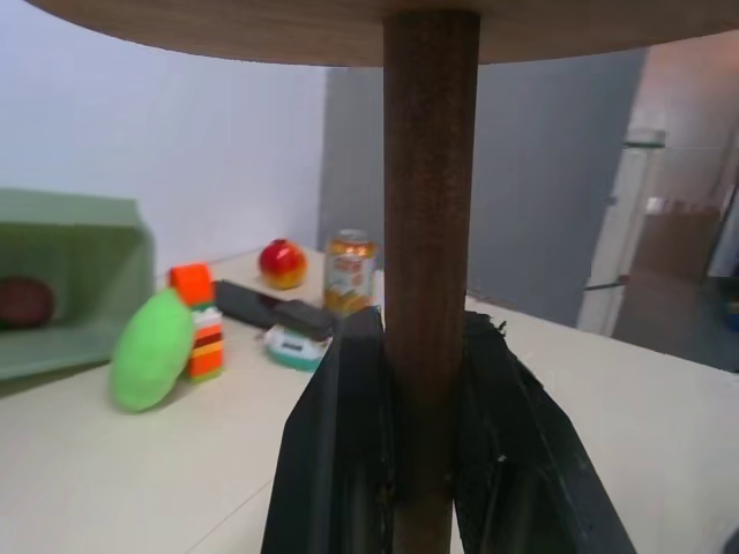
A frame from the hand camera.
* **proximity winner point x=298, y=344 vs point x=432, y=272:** point x=432, y=272
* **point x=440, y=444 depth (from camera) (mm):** 74
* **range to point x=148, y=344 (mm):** 366
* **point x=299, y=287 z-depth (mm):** 674
